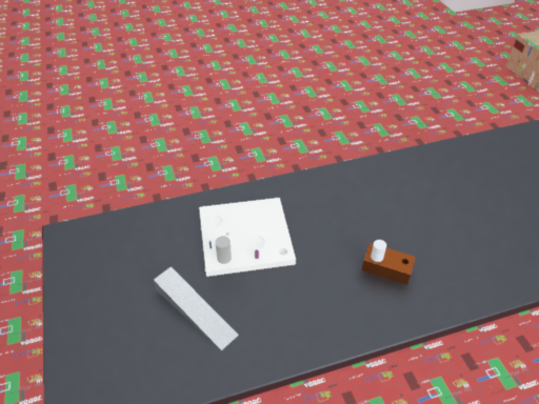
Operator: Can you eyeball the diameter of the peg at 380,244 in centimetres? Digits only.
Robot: 2.4
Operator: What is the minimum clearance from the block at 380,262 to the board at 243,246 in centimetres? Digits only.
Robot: 13.6
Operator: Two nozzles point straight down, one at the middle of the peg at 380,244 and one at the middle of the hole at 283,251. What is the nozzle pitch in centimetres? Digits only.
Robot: 19.1
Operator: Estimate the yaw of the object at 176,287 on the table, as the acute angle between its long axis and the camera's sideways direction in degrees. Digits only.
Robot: 43
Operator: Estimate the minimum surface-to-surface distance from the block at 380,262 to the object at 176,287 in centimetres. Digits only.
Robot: 28.7
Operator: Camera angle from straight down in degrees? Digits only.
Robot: 45
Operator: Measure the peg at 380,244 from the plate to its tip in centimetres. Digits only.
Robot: 3.8
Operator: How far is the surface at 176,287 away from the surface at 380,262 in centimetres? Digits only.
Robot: 40.5
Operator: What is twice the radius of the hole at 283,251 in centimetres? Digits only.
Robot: 2.0
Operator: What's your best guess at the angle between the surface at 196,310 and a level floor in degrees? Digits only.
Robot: 11
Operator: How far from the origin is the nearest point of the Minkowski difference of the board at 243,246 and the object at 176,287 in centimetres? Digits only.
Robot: 4.9
